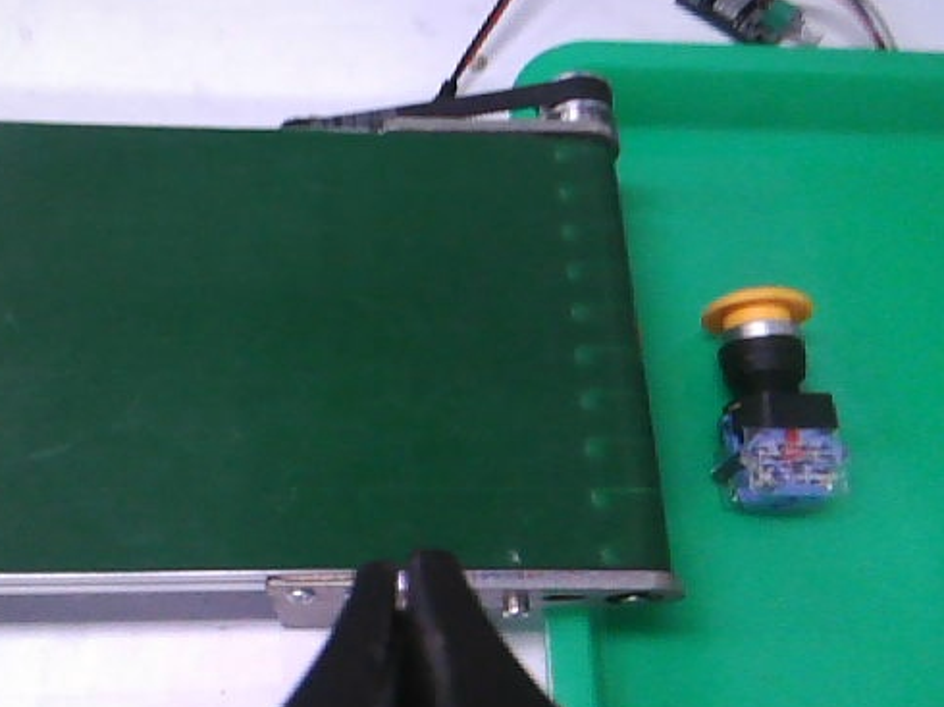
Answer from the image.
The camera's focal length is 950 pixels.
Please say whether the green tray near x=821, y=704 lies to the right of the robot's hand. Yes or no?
Yes

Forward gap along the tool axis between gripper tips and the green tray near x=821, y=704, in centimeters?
15.7

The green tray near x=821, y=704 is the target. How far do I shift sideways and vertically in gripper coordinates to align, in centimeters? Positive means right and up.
(13.4, -14.0)

